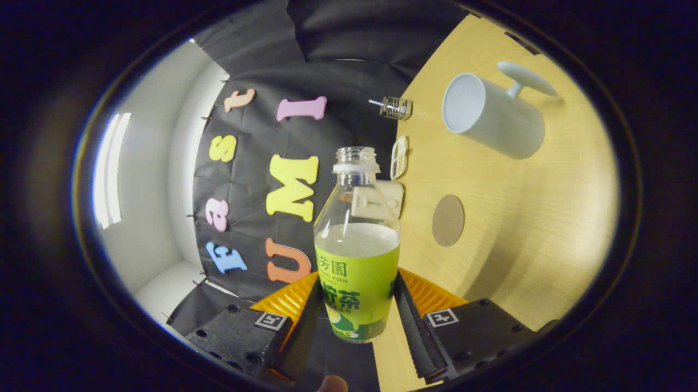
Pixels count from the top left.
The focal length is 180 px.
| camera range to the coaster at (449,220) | 30 cm |
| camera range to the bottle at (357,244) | 10 cm |
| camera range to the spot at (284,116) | 78 cm |
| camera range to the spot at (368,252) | 10 cm |
